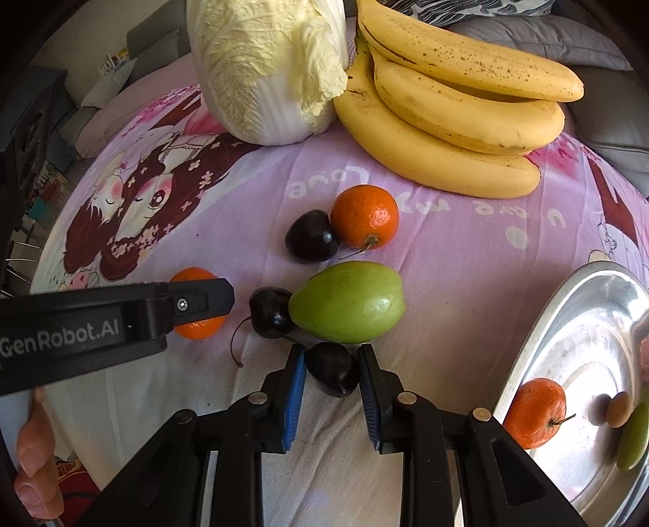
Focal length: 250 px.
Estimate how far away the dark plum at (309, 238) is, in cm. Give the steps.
Real span ≈ 2.8 cm
Edges: (287, 249), (333, 228)
Apparent span = √((333 − 287)² + (249 − 228)²) = 51 px
Depth = focal length × real span ÷ apparent span = 250 × 2.8 ÷ 51 = 13.7 cm
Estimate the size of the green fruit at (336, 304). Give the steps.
Real span ≈ 5.3 cm
Edges: (289, 312), (402, 295)
Apparent span = √((402 − 289)² + (312 − 295)²) = 114 px
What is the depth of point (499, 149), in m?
0.112
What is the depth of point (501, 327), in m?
0.112
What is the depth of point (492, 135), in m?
0.105
